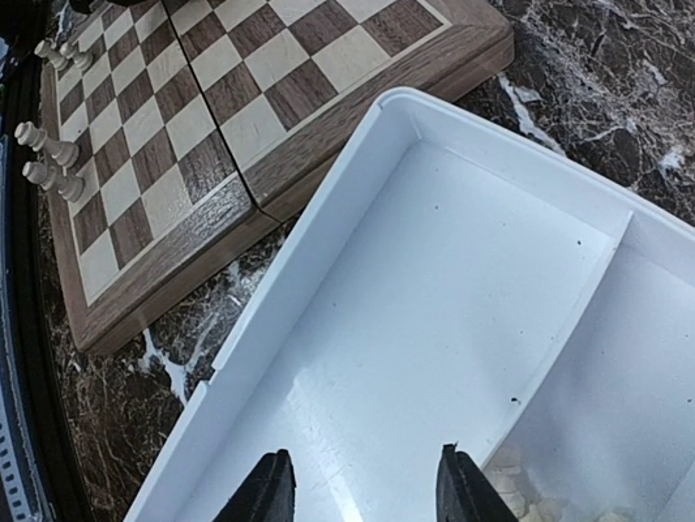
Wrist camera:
Quick one: depth of the spot at [459, 298], in cm? Leave out the unit.
17.8

So is the spot at [673, 469] further from the camera than 9 cm, would you say?
yes

I need to know: is the spot at [468, 125] nearer the camera than the spot at [363, 8] is?
yes

Looking at this photo, is the spot at [505, 388] farther from the camera than the spot at [416, 180]?
no

the depth at the spot at [390, 359], in cm? Leave out the unit.
18.2

